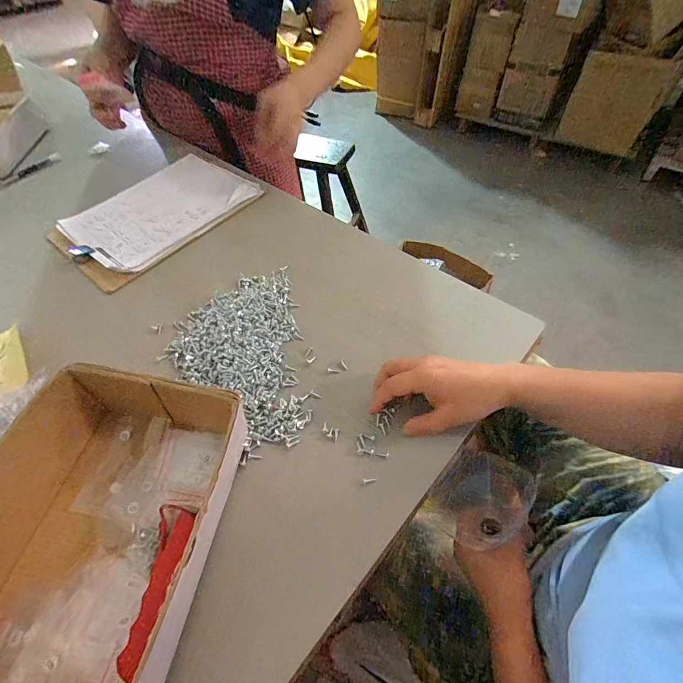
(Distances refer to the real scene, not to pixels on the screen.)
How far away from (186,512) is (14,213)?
73.9 cm

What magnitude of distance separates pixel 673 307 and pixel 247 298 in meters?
1.901

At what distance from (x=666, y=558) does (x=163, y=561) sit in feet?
1.263

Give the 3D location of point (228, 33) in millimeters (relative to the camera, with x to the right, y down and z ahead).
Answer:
(-215, -587, 695)

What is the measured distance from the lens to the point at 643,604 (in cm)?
23.8

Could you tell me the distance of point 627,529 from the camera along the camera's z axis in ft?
0.992

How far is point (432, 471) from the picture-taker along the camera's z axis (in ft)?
1.217

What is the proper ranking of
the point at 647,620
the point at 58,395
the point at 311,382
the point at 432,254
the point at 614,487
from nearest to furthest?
the point at 647,620, the point at 58,395, the point at 311,382, the point at 614,487, the point at 432,254

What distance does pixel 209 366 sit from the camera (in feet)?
1.454

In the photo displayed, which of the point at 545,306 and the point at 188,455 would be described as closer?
the point at 188,455

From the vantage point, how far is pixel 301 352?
46.5cm

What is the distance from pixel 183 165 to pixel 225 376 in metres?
0.525

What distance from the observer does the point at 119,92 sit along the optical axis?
69.8 cm

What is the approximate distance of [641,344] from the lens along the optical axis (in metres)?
1.639

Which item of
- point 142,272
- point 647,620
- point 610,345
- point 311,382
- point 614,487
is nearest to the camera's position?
point 647,620

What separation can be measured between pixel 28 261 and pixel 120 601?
680mm

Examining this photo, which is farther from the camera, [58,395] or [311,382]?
[311,382]

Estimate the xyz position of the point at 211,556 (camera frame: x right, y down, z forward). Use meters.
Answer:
(-0.124, 0.205, 0.347)

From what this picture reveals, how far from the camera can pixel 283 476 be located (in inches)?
15.00

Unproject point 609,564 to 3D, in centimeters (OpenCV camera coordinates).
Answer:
(21.1, 17.5, 28.6)

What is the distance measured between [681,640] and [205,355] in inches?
18.25

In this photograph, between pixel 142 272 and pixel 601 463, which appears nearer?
pixel 601 463

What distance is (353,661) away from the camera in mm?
563
